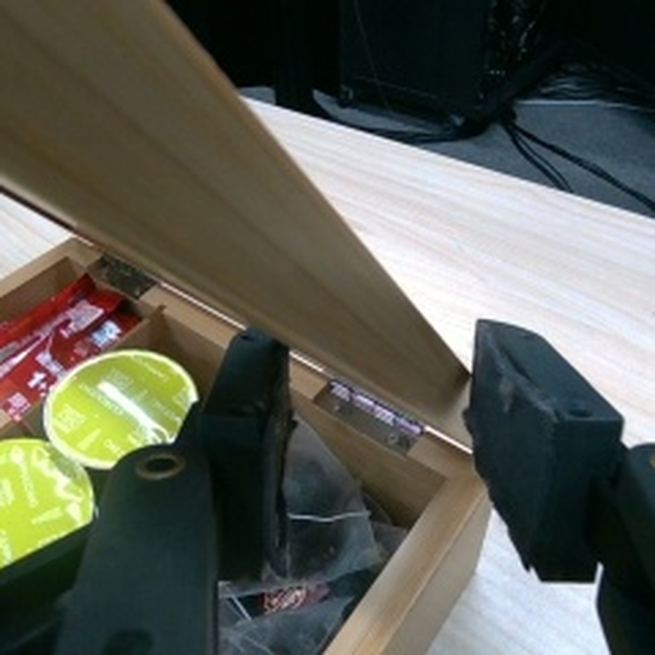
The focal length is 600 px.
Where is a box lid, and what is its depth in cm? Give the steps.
Pixel: (162, 176)
Opposite edges: (92, 239), (197, 45)
Span in the image = √((197 - 92)² + (239 - 45)²) = 221 px
Actual span ≈ 1.8 cm
Depth = focal length × actual span / span in the image = 600 × 1.8 / 221 = 4.9 cm
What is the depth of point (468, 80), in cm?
163.9
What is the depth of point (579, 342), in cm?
32.1
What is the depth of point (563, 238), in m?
0.387
